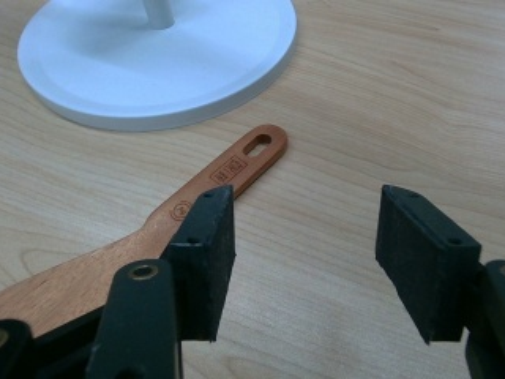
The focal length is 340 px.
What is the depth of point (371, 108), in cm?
22.5
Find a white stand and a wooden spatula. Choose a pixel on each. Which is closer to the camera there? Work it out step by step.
White stand: pixel (157, 54), depth: about 24.3 cm
Wooden spatula: pixel (235, 166), depth: about 18.8 cm
Comparison: 18.8 < 24.3
Closer to the camera: wooden spatula
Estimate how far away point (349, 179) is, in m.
0.194
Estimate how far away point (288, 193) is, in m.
0.189
